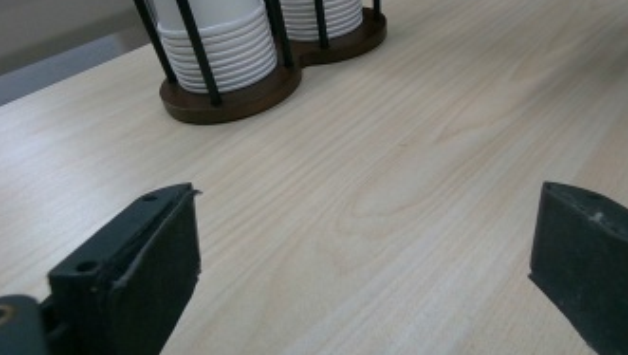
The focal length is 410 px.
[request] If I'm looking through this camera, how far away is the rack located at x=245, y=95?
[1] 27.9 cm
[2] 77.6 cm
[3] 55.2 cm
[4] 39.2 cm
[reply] 1
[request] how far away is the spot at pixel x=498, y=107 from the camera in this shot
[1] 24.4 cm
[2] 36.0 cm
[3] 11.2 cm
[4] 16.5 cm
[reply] 1
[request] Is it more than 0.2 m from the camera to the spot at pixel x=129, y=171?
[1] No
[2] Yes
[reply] 2
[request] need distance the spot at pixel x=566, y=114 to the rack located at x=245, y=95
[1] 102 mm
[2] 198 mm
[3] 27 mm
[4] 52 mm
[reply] 2
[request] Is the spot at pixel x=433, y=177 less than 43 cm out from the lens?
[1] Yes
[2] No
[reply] 1
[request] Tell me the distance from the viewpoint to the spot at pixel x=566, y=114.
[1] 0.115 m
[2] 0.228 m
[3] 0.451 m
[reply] 2
